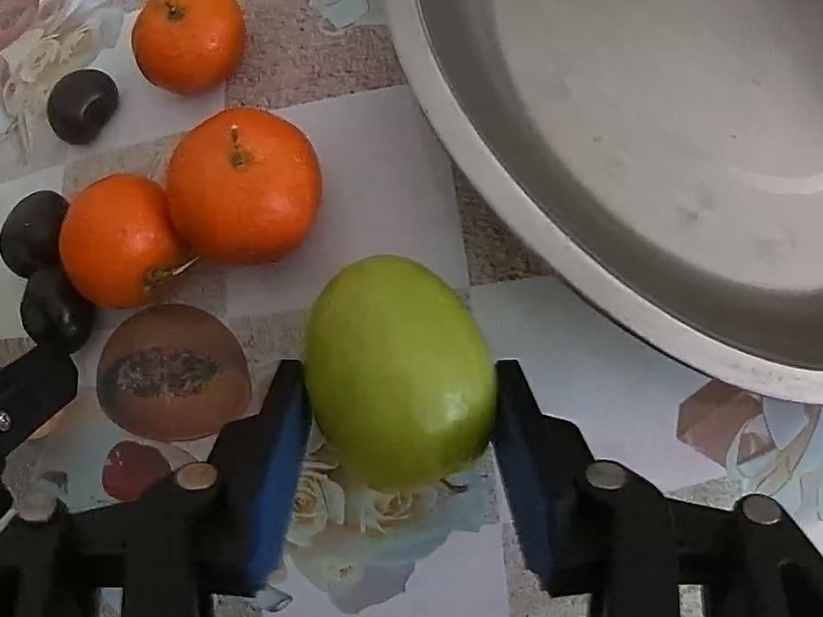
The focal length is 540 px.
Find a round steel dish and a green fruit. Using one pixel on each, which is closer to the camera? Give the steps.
Round steel dish: pixel (711, 71), depth ≈ 14.1 cm
Green fruit: pixel (398, 369), depth ≈ 9.8 cm
Depths: 9.8 < 14.1
Closer to the camera: green fruit
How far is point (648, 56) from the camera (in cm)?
14.5
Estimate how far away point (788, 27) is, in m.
0.141
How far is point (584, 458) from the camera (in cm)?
8.2
